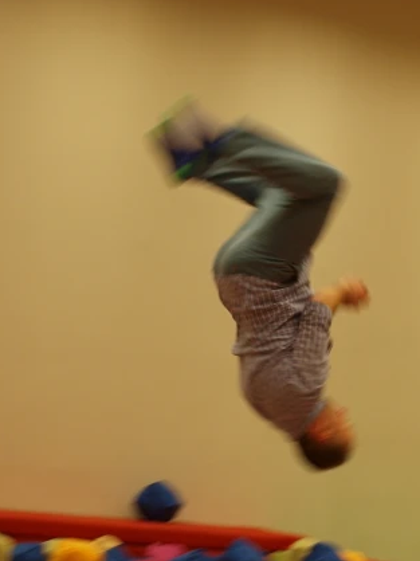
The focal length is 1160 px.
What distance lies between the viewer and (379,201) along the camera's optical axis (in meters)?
5.63

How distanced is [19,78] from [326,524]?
95.8 inches

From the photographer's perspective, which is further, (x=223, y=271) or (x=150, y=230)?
(x=150, y=230)

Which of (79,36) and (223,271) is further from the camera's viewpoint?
(79,36)

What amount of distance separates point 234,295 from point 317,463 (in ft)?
1.79

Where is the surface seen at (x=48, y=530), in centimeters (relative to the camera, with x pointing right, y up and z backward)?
(-61, -95, -441)

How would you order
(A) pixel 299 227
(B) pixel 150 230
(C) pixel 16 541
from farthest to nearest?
(B) pixel 150 230 > (C) pixel 16 541 > (A) pixel 299 227

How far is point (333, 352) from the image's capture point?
542cm

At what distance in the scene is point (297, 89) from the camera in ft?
18.1

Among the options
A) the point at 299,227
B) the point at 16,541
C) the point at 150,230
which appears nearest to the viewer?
the point at 299,227

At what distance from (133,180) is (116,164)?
10 cm

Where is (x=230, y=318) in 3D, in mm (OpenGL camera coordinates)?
(91, -174, -5271)

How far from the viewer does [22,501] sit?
4878 mm

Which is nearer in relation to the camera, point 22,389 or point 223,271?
point 223,271

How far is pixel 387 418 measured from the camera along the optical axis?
5512 mm

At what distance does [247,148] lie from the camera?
292 centimetres

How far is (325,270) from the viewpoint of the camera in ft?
17.9

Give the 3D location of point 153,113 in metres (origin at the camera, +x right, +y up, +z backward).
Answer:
(-0.25, 0.75, -5.26)

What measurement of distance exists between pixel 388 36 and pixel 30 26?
1768 mm

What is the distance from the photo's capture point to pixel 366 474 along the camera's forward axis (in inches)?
214

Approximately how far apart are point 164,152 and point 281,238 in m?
0.37

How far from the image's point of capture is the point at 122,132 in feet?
17.0

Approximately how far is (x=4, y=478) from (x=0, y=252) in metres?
0.95
